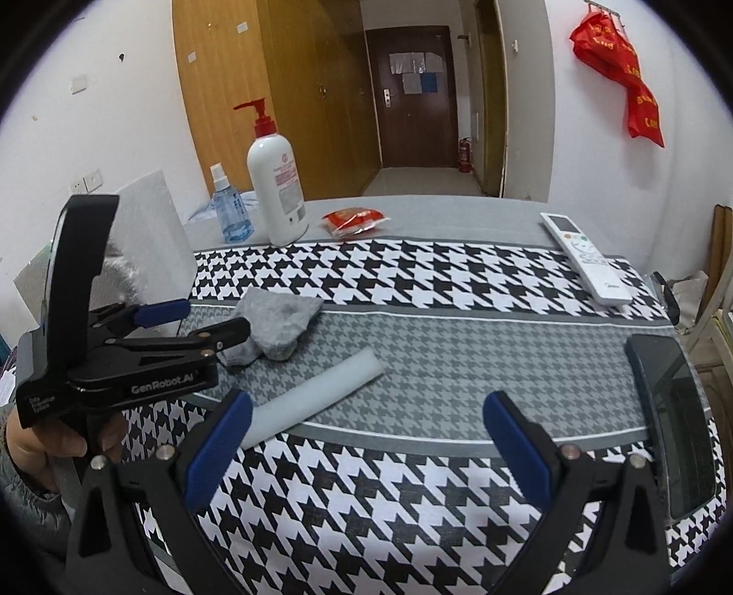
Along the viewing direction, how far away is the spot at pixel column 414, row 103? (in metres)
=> About 2.765 metres
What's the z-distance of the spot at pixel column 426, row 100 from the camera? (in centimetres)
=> About 270.3 centimetres
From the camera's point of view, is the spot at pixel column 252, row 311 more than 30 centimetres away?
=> No
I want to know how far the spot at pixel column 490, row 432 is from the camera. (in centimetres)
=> About 9.7 centimetres
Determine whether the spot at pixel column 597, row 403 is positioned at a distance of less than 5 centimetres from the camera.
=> No
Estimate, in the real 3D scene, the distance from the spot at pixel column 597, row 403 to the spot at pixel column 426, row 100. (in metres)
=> About 3.766 metres
